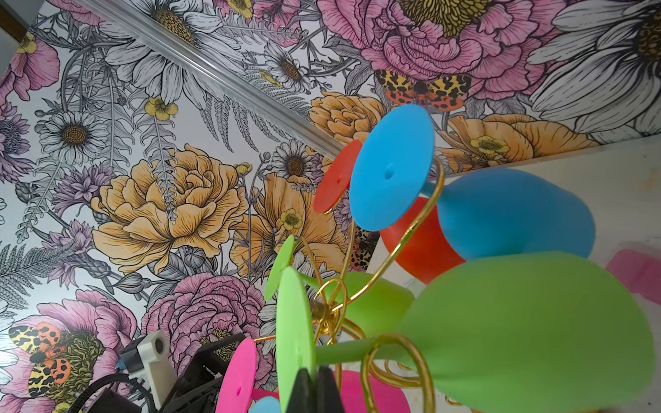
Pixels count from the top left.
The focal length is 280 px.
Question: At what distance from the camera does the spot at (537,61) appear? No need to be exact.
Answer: ~37 centimeters.

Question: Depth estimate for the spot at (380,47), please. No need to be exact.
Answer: ~46 centimeters.

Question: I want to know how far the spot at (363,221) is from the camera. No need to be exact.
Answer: ~18 centimeters.

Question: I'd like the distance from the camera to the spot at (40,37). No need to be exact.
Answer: ~59 centimeters.

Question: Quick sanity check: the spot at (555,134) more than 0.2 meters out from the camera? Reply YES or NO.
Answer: YES.

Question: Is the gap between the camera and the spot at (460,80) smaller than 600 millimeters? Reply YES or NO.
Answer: YES.

